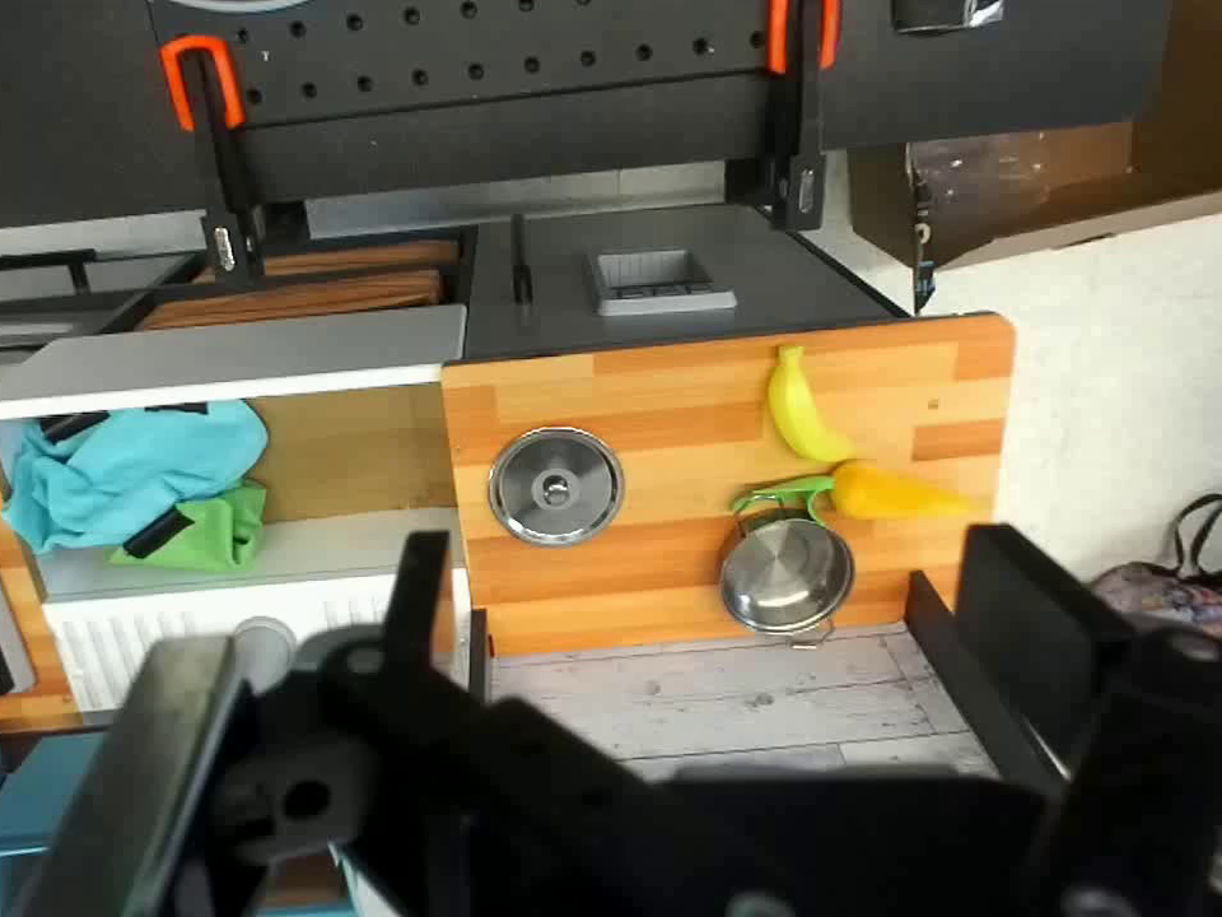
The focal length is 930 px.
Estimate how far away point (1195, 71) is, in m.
1.052
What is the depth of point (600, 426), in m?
0.663
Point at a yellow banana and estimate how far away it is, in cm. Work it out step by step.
Position in the image: (820, 443)
Edge pixels: (777, 364), (827, 463)
Span in the image = √((827 - 777)² + (463 - 364)²) = 111 px
Physical span ≈ 7.9 cm
Distance from the camera = focal length · physical span / span in the image = 930 · 7.9 / 111 = 66.2 cm
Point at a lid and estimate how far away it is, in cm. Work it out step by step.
Position in the image: (554, 473)
Edge pixels: (488, 487), (623, 487)
Span in the image = 623 - 488 = 135 px
Physical span ≈ 9.8 cm
Distance from the camera = focal length · physical span / span in the image = 930 · 9.8 / 135 = 67.5 cm
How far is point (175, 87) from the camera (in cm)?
53.3
